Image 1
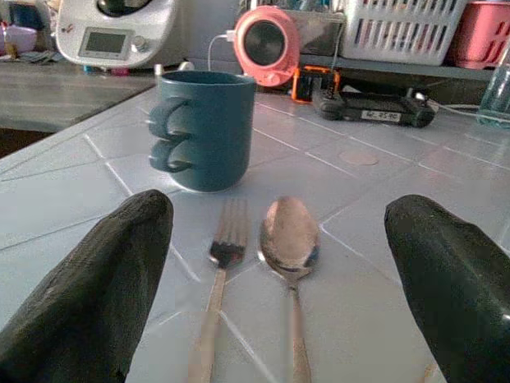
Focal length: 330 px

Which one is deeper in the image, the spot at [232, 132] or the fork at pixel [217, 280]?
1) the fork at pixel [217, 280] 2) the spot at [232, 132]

2)

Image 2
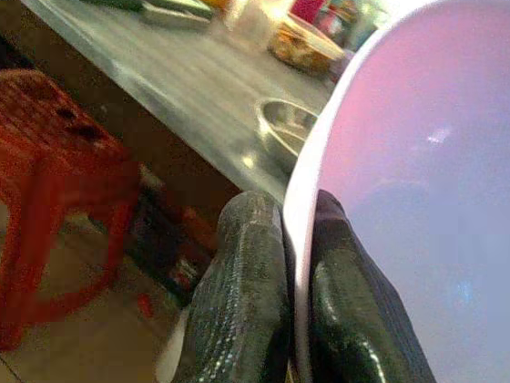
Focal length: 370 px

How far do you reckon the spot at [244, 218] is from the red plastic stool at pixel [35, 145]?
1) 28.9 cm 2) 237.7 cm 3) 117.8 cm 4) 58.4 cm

4)

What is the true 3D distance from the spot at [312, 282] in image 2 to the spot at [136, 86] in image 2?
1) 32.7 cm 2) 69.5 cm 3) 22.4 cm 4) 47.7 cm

1)

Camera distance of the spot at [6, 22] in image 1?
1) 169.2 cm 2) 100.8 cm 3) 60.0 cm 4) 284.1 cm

2)

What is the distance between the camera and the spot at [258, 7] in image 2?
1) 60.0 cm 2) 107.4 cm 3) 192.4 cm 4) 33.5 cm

1)

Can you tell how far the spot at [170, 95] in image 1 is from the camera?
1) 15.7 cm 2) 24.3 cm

2)

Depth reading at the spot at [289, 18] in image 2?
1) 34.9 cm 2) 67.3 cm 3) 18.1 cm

2)

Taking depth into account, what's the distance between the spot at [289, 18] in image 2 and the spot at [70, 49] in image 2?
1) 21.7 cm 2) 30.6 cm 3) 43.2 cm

3)

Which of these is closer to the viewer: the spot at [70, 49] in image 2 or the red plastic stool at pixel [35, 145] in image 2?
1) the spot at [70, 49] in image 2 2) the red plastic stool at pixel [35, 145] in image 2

1)

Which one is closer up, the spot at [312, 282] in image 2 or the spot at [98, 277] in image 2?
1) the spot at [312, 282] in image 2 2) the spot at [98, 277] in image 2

1)

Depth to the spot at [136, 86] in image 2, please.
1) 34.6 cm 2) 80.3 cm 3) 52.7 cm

1)

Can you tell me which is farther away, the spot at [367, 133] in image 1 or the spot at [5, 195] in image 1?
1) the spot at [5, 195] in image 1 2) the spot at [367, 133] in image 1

2)

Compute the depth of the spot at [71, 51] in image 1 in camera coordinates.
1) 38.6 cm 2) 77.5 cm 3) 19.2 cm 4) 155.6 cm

2)

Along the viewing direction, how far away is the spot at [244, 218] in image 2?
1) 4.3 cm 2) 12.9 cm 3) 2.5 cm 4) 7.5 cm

4)

